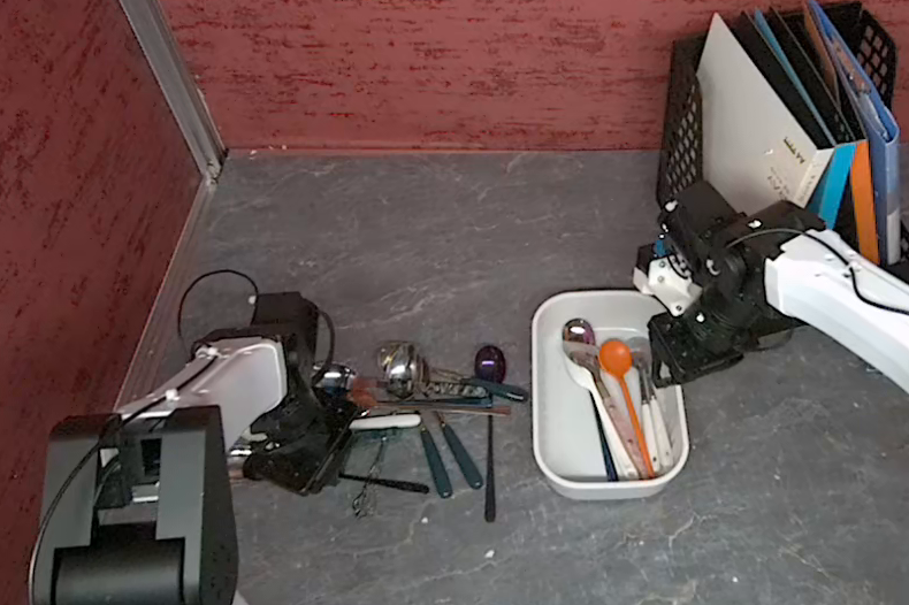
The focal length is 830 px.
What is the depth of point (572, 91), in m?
1.18
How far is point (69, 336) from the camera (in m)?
0.92
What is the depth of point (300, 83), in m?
1.17
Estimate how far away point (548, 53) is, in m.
1.12
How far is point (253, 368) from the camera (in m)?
0.64
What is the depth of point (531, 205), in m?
1.18
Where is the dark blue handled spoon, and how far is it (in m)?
(578, 334), 1.014 m
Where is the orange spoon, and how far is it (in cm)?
(615, 357), 99.5 cm
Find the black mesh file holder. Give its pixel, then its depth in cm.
(873, 32), 101.5 cm
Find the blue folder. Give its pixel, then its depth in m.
(885, 135), 0.845 m
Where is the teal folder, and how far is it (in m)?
(833, 159), 0.826 m
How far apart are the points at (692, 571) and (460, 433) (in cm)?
29.2
